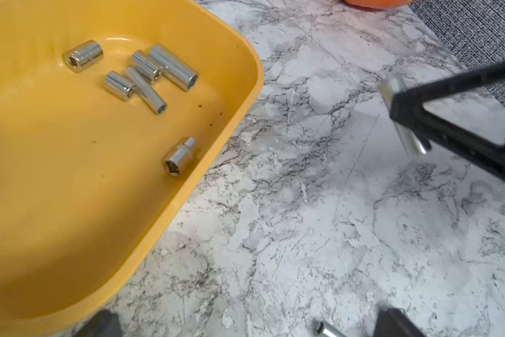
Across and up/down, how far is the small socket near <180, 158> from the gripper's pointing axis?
Shift 4.4 centimeters to the left and 3.5 centimeters down.
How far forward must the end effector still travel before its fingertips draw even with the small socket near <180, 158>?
About 14.5 centimeters along the axis.
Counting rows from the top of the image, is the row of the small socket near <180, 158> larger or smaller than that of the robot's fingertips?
The row number is smaller for the small socket near <180, 158>.
